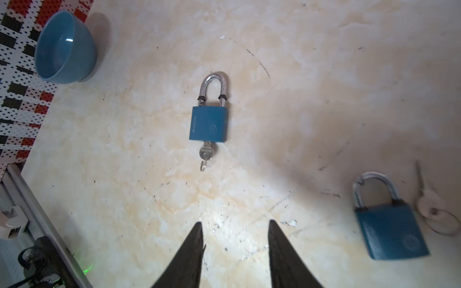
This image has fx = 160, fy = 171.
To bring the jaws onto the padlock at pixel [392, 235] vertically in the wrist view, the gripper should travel 0.029 meters down.
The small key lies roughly 0.109 meters from the fingertips.
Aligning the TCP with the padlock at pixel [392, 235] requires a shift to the right.
